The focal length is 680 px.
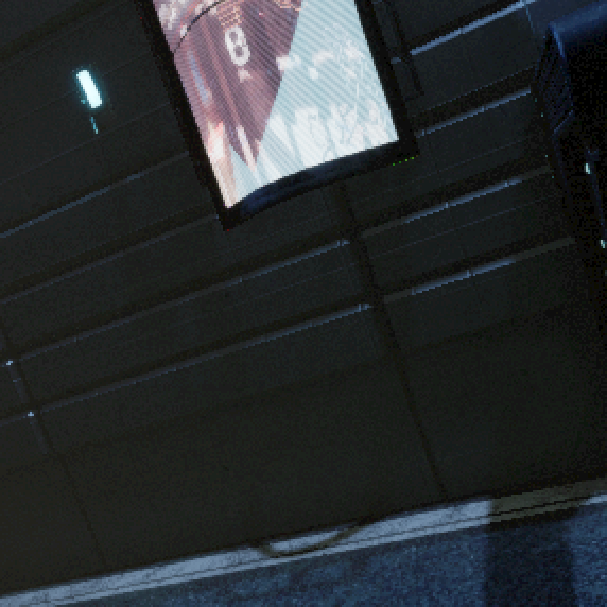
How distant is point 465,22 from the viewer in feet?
28.8

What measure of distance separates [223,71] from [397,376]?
191 inches

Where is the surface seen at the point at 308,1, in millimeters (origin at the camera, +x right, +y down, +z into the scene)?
(62, -3874, 9067)

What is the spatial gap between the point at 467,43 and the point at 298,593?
7093mm

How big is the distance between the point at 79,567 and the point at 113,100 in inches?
308

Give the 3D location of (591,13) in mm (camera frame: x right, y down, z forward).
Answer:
(1976, -1972, 4855)

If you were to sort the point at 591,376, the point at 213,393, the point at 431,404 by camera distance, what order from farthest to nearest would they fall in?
the point at 213,393 → the point at 431,404 → the point at 591,376

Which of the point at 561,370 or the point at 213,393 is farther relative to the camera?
the point at 213,393

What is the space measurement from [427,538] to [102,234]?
6339mm

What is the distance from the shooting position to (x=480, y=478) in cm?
938

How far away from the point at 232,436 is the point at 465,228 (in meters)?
4.64

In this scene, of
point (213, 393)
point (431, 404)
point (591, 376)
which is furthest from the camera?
point (213, 393)

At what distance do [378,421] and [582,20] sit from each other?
6.09m

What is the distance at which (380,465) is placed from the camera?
32.0ft

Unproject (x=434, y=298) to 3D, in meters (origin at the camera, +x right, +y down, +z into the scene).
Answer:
(1.71, -0.04, 8.98)

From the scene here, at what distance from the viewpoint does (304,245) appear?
957 centimetres

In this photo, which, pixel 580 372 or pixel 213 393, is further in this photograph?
pixel 213 393

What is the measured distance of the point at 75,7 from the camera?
9.76 meters

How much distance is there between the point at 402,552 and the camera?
337 inches

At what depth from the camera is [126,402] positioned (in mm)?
10531

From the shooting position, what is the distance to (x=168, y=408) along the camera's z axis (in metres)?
10.3

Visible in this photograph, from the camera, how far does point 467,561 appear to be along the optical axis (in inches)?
307

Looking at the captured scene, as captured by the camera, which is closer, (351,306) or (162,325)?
(351,306)
